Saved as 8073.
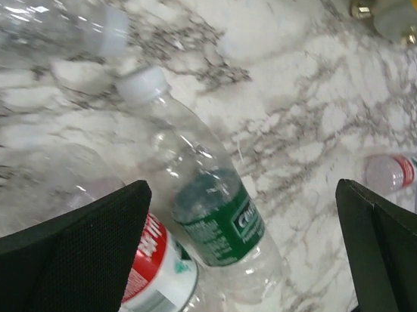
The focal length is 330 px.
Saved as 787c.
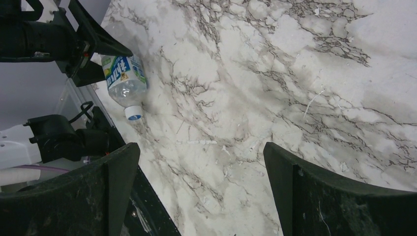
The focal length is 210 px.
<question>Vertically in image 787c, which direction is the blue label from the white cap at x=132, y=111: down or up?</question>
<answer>up</answer>
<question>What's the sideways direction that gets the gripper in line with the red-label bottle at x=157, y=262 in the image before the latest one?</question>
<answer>left</answer>
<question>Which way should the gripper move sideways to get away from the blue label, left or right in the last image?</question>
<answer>right</answer>
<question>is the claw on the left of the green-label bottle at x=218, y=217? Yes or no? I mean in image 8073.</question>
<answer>no</answer>
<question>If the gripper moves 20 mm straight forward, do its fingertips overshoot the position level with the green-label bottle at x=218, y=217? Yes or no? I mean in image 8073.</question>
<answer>no</answer>
